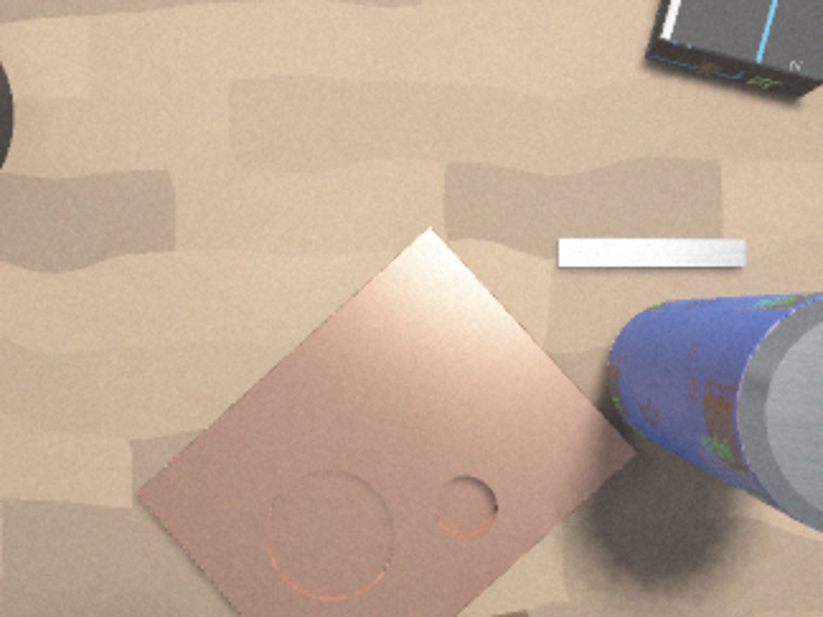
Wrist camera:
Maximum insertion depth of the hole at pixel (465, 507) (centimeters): 0.9
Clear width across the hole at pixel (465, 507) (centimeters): 2.2
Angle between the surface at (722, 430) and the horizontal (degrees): 90
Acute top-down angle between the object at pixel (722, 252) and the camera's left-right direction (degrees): 0
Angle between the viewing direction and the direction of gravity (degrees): 0
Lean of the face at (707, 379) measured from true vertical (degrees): 0
